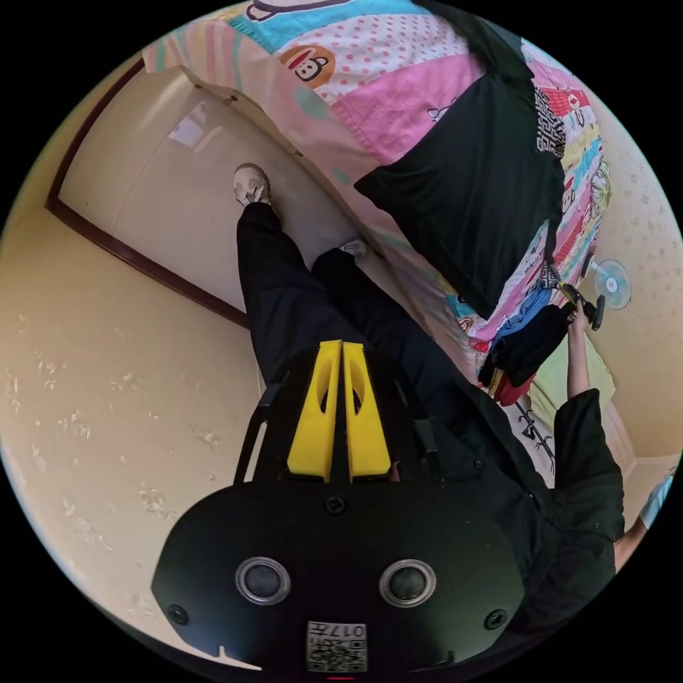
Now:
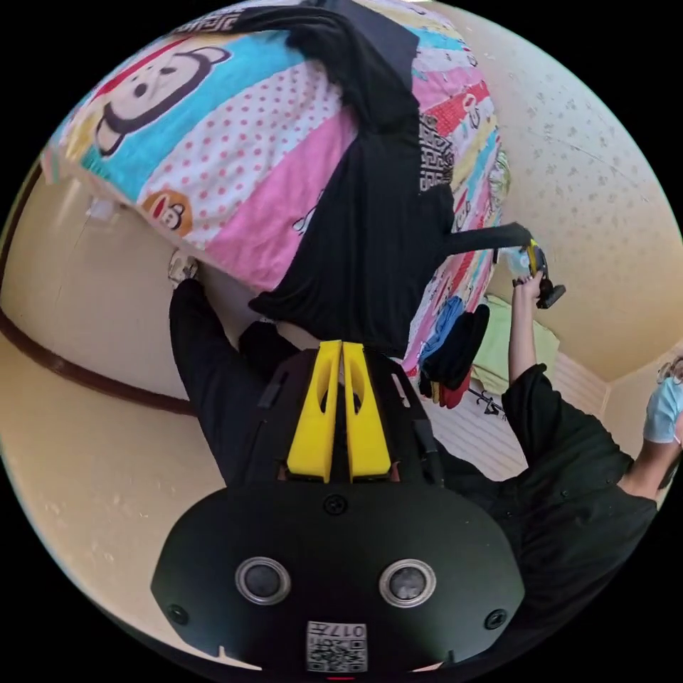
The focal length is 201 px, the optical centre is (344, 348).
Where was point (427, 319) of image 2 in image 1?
[516, 292]
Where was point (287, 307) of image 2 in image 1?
[402, 189]
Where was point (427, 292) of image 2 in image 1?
[525, 262]
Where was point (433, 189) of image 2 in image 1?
[547, 154]
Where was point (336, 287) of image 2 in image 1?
[457, 188]
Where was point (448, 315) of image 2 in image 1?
[535, 300]
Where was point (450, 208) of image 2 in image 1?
[561, 182]
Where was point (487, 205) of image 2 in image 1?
[588, 209]
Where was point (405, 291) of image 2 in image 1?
[511, 240]
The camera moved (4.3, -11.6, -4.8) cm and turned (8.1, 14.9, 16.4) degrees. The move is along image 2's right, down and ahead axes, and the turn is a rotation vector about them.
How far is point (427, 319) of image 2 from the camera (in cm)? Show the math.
In image 1: (516, 292)
Lens distortion: too large to triangulate
Depth ~ 65.1 cm
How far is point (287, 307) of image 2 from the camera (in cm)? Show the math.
In image 1: (402, 189)
Lens distortion: too large to triangulate
Depth ~ 28.1 cm
